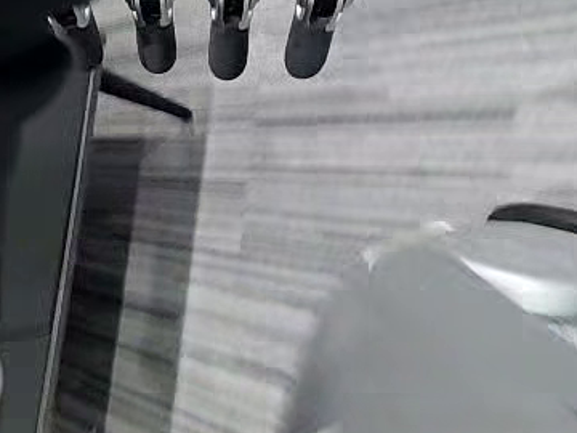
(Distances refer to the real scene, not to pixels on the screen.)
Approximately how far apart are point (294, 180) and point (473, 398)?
557 millimetres

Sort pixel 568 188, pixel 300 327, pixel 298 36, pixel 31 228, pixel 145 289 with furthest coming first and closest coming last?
1. pixel 145 289
2. pixel 300 327
3. pixel 568 188
4. pixel 31 228
5. pixel 298 36

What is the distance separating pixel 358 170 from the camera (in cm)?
68.1

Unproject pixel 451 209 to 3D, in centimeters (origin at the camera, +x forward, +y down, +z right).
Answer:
(63.5, -1.0, 18.3)

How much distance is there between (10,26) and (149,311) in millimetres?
785

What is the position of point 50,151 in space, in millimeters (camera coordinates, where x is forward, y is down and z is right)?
(536, -73, -268)

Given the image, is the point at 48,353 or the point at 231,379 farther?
the point at 231,379

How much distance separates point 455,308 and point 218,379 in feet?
1.884

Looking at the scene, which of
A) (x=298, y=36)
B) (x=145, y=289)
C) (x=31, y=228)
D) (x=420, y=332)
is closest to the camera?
(x=298, y=36)

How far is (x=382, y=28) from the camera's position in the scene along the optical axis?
690 millimetres

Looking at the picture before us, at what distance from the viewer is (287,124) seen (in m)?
0.732

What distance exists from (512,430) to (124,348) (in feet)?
2.441

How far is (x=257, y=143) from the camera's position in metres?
0.751

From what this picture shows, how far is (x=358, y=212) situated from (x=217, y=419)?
34.8 cm

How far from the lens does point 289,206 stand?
28.17 inches

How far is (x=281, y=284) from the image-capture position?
0.704 m

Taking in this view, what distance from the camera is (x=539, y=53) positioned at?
0.614 meters

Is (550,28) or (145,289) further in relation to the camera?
(145,289)

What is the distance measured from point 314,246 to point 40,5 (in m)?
0.640

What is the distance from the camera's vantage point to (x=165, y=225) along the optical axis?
0.806 m

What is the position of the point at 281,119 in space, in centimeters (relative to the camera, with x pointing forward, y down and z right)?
(73.7, -14.1, -1.1)

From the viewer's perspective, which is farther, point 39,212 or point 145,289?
point 145,289

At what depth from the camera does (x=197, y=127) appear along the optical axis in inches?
31.59
